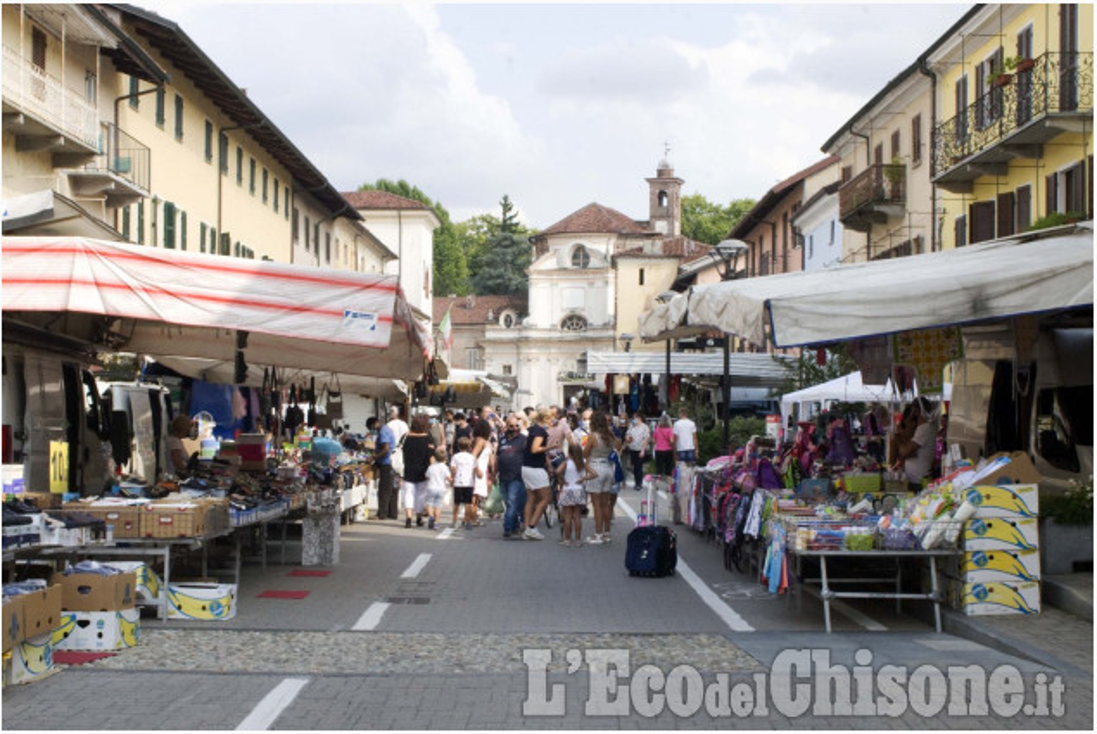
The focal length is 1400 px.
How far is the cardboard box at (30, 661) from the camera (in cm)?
842.2
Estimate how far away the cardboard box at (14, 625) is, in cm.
800.8
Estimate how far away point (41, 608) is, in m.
8.52
